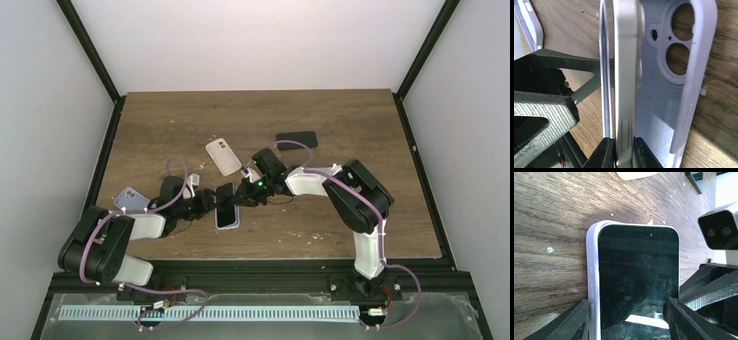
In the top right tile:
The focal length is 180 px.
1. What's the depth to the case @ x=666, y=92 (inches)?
4.0 inches
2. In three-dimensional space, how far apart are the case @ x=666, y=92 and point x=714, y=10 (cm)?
4.8 centimeters
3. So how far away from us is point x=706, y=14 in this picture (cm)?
6.3 centimeters
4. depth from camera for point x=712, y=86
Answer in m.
0.083 meters
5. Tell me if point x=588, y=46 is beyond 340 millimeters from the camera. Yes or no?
no
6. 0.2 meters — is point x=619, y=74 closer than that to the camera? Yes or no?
yes
